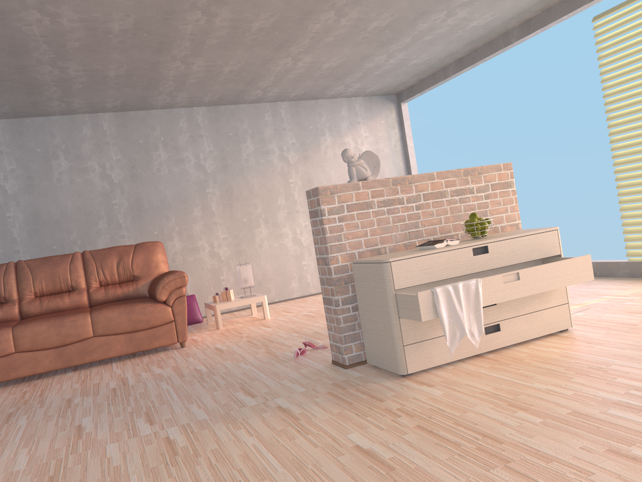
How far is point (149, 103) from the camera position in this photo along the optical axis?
20.0ft

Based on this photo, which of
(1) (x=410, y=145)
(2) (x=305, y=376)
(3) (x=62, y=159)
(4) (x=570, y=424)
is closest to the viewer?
(4) (x=570, y=424)

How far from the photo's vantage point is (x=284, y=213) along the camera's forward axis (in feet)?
22.8

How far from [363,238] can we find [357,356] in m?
0.69

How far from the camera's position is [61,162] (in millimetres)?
6012

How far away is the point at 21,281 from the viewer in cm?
492

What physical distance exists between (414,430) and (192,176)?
501 cm

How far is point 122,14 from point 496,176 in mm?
2745

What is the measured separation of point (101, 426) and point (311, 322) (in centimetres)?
239

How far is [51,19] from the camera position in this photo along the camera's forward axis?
3.70 m

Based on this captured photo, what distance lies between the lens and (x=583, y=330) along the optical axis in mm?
3215

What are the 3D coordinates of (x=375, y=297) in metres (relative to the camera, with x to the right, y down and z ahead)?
(0.29, 0.30, 2.95)

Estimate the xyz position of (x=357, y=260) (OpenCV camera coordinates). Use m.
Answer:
(0.20, 0.11, 3.09)

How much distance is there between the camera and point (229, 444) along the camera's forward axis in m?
2.29

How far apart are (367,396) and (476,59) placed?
4.59 metres

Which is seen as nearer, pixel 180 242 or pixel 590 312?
pixel 590 312

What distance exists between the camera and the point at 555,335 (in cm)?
320

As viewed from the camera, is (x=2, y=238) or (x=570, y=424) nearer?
(x=570, y=424)

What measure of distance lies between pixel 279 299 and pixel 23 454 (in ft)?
14.4

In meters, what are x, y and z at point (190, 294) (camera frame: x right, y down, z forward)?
(-1.52, 0.62, 6.47)

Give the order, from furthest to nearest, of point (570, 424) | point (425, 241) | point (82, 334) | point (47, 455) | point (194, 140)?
1. point (194, 140)
2. point (82, 334)
3. point (425, 241)
4. point (47, 455)
5. point (570, 424)

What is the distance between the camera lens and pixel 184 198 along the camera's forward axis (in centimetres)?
649

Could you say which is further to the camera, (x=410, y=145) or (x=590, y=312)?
(x=410, y=145)
